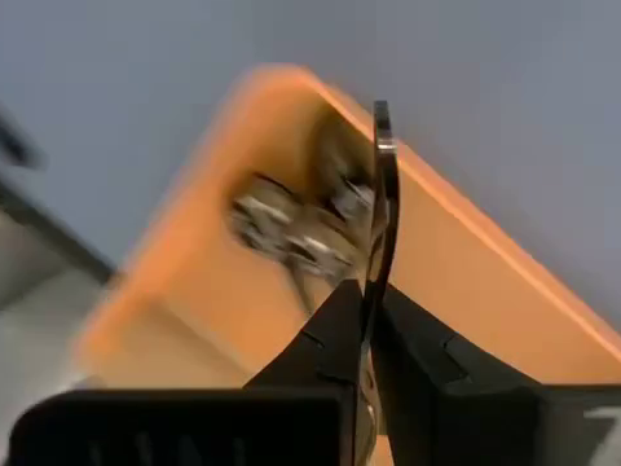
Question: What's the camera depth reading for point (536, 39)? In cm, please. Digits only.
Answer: 17.1

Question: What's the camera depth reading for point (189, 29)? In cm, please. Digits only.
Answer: 20.4

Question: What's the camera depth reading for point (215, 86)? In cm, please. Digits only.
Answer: 21.3

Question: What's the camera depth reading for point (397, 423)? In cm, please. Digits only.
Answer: 7.9

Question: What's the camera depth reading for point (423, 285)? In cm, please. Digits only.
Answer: 22.3

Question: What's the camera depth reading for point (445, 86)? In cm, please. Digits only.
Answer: 18.7

